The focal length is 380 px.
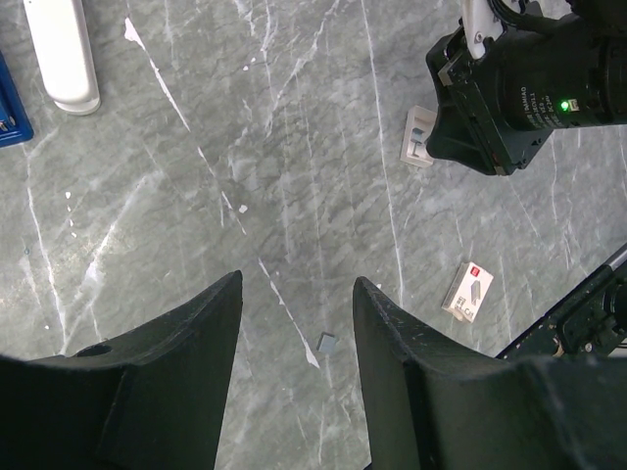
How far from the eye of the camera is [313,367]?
331 millimetres

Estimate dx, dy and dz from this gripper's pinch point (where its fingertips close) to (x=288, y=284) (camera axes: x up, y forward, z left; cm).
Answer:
(-2.2, 17.9, 1.4)

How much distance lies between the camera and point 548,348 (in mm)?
421

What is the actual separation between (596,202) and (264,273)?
41.9 cm

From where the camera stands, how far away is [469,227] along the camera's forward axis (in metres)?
0.396

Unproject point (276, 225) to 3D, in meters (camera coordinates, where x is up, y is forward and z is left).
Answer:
(0.010, 0.328, 0.030)

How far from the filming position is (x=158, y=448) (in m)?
0.074

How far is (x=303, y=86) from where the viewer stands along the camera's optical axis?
0.344 m

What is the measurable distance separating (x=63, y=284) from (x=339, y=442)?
0.846ft

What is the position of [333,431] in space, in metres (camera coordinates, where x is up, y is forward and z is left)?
(-0.170, 0.334, -0.019)

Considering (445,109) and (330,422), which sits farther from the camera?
(330,422)

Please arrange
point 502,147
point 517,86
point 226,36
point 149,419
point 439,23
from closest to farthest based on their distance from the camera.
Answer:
1. point 149,419
2. point 517,86
3. point 502,147
4. point 226,36
5. point 439,23

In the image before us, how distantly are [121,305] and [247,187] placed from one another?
0.133 meters

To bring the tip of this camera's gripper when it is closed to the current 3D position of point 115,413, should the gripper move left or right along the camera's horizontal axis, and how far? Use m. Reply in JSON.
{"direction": "left", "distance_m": 0.023}

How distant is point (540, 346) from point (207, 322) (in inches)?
17.01

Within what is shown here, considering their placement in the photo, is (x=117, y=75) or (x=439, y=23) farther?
(x=439, y=23)

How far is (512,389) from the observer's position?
3.8 centimetres

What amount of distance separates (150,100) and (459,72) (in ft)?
0.747

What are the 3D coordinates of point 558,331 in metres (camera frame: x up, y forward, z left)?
(-0.105, 0.425, -0.276)

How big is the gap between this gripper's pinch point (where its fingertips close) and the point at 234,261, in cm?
17.4

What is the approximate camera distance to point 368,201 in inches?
14.11

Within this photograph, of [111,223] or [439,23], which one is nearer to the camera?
[111,223]

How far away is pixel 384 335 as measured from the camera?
88 millimetres

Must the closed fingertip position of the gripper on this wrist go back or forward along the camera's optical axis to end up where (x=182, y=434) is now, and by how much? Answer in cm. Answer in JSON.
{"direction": "back", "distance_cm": 6.5}

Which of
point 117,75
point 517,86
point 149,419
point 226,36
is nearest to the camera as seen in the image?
point 149,419

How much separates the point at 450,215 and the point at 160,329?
0.350m

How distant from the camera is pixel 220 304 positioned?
0.115 metres
